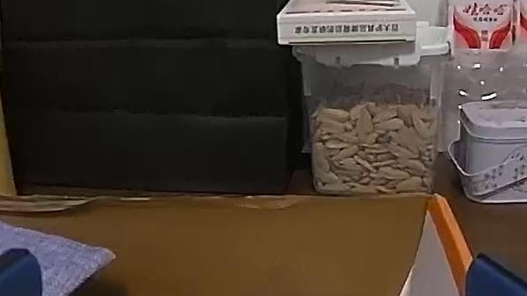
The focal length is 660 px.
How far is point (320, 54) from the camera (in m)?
0.468
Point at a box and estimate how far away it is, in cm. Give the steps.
Position in the image: (369, 96)
Opposite edges: (309, 124), (440, 105)
Size in pixels = √((440 - 309)² + (124 - 105)²) = 132 px
Real size ≈ 10.1 cm
Depth = focal length · real size / size in pixels = 660 · 10.1 / 132 = 50.5 cm
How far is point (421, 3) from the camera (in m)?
0.587
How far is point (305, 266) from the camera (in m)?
0.335
